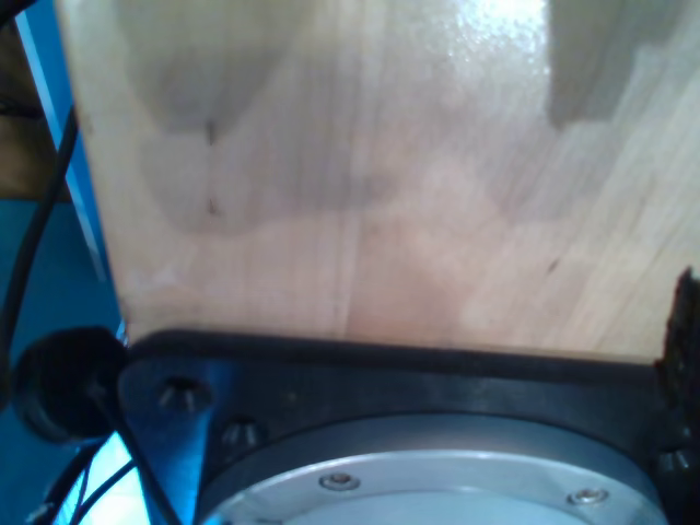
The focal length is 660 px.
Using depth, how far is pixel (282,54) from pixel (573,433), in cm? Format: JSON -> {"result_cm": 9.8}
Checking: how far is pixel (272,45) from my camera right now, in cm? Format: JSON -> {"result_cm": 8.6}
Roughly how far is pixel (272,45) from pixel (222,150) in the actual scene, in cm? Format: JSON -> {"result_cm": 1.8}
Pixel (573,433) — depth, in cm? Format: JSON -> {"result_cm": 13.9}
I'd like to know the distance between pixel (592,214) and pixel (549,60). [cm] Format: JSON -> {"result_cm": 2.8}
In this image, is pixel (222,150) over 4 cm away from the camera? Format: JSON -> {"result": true}
